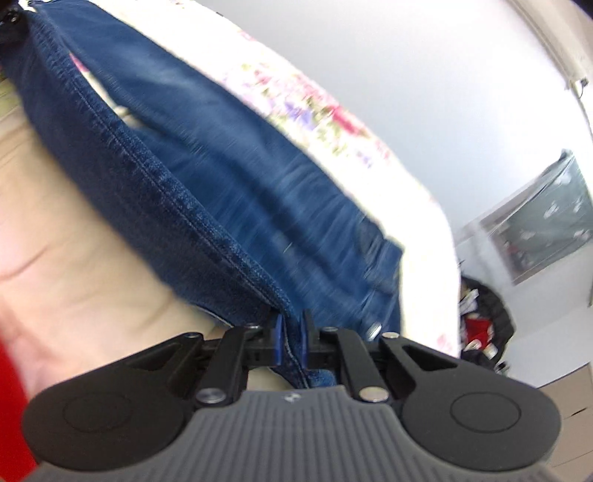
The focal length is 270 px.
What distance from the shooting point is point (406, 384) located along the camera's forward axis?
6.4 cm

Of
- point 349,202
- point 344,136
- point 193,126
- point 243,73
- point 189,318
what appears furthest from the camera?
point 344,136

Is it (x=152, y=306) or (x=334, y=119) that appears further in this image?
(x=334, y=119)

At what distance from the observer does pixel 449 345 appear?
0.442 meters

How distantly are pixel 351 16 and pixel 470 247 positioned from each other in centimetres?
195.7

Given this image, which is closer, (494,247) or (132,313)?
(132,313)

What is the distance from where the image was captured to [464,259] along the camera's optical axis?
2029 millimetres

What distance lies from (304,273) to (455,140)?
5.945 ft

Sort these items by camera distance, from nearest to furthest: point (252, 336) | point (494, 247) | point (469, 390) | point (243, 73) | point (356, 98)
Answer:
point (469, 390) → point (252, 336) → point (243, 73) → point (356, 98) → point (494, 247)

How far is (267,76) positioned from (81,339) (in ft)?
2.145

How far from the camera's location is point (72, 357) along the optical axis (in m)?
0.149

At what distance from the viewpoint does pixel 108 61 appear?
30.7 centimetres

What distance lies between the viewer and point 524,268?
180.2cm

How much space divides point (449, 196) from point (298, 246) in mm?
1891

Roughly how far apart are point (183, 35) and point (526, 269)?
274.4cm

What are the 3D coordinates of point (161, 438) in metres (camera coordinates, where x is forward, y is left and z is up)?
(0.040, 0.026, -0.037)

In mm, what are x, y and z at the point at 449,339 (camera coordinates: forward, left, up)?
(449, -296, -172)

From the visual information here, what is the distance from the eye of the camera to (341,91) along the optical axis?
165.5 cm

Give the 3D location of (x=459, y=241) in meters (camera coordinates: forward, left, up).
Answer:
(1.968, -1.346, 0.061)

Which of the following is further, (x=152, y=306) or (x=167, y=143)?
(x=167, y=143)

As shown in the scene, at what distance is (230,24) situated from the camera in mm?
703

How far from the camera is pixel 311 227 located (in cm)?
36.6

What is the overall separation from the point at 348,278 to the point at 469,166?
1.810 metres
